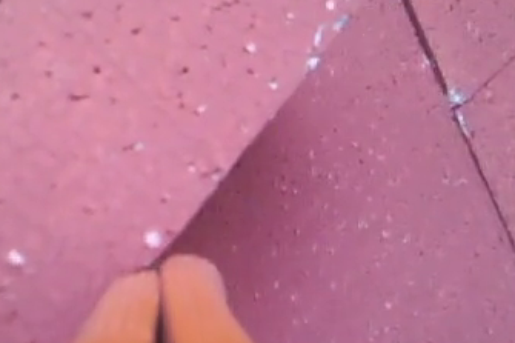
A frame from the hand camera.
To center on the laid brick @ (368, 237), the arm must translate right.
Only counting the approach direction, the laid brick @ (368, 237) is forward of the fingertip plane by 11.3 cm.
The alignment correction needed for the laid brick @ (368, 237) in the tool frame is 6.7 cm to the right and 5.2 cm down.
